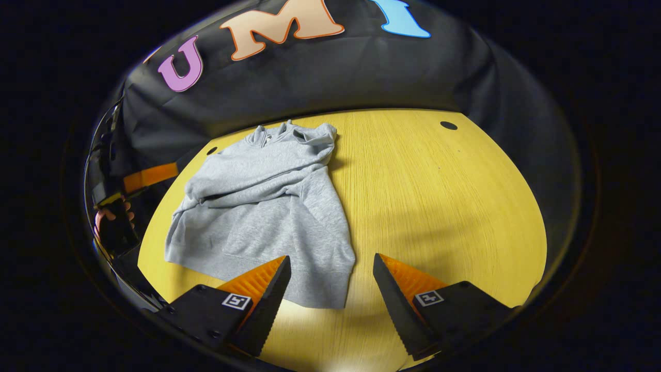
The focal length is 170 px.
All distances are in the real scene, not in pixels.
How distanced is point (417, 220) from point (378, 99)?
17.40 inches

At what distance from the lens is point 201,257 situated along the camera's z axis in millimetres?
207

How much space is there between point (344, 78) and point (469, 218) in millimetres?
509

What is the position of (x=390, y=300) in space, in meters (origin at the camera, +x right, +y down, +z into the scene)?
(0.041, 0.085, 0.084)

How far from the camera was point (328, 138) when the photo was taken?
0.26 metres

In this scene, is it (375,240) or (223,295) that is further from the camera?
(375,240)

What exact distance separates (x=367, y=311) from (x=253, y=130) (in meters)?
0.65

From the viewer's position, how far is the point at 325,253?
0.645 feet

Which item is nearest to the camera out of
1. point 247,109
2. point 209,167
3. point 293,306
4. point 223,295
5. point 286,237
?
point 223,295

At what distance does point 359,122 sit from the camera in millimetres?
427

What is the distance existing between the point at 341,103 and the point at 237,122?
1.299 ft

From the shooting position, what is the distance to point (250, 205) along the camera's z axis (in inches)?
10.61

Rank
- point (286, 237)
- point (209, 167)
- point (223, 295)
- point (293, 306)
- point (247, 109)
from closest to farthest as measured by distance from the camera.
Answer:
point (223, 295) → point (293, 306) → point (286, 237) → point (209, 167) → point (247, 109)

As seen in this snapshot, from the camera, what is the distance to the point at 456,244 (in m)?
0.17

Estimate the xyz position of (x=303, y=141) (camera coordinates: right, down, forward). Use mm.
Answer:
(-50, -103, 291)

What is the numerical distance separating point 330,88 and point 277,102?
0.18 m

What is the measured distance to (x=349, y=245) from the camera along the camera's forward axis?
19.5 cm

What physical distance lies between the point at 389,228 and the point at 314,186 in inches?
5.07

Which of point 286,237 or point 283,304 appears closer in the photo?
point 283,304

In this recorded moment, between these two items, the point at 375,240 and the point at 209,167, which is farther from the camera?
the point at 209,167

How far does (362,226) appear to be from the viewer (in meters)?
0.22

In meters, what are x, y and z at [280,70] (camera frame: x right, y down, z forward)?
(-0.158, -0.427, 0.368)

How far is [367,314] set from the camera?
13.8 cm
